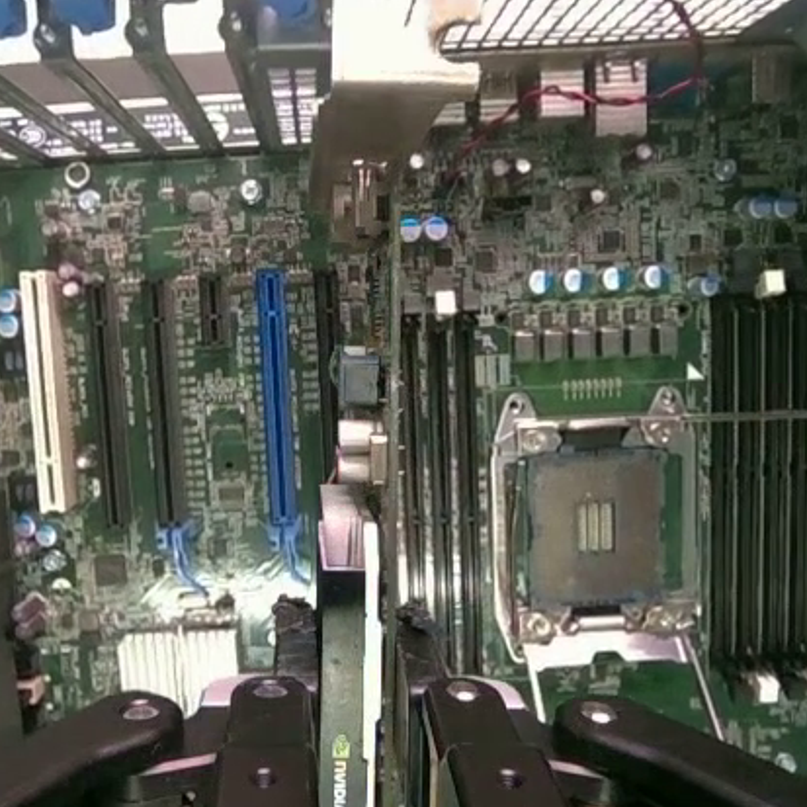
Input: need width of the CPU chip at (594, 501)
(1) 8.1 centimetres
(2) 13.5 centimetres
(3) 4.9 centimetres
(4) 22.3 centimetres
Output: 3
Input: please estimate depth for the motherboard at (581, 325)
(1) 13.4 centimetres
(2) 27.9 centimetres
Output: 2
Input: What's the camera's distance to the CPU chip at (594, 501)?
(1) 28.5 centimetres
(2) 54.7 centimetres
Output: 1
